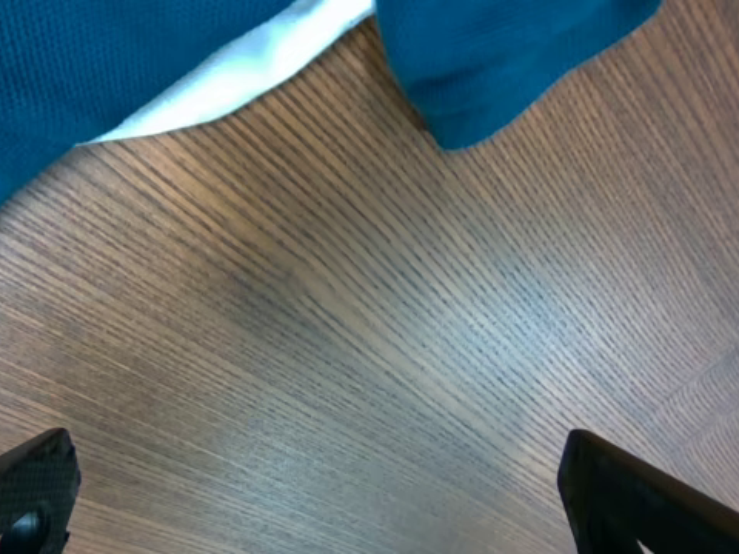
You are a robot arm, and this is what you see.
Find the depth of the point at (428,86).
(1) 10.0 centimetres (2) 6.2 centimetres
1
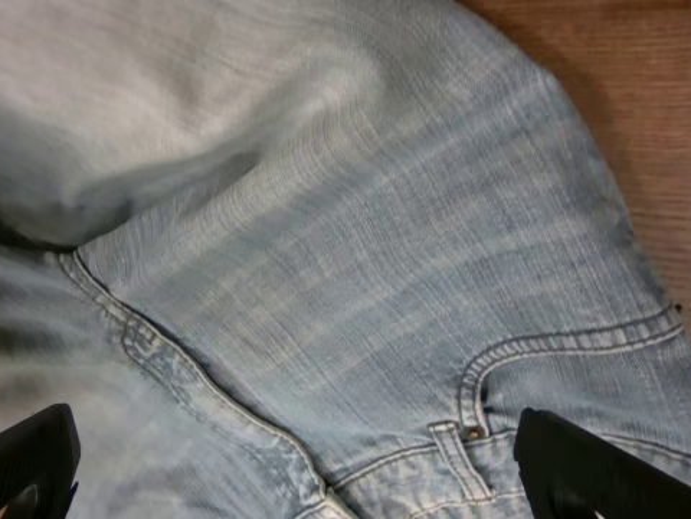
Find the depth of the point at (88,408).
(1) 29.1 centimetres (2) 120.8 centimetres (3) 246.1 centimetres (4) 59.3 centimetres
1
